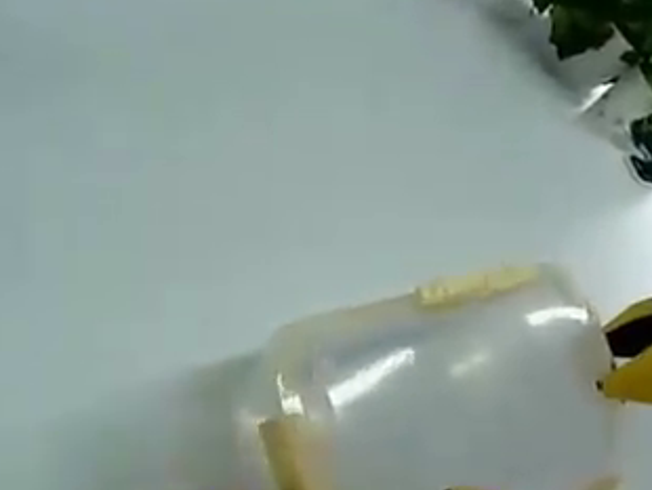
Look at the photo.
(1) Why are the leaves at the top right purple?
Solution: They're green, not purple.
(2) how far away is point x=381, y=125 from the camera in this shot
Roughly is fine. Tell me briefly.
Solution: I'd estimate 30 centimetres.
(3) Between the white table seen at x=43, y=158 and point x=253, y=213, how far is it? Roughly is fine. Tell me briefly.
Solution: 11 centimetres or so.
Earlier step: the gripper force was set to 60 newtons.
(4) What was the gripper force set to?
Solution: The gripper force was set to 60 newtons.
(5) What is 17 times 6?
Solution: It's 102.
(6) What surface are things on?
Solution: A plain, pale white surface.
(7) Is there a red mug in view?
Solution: No, there's no red mug in view.
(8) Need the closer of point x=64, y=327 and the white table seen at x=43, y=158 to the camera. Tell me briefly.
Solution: Going with point x=64, y=327.
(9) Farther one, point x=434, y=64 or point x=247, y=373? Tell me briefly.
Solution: point x=434, y=64
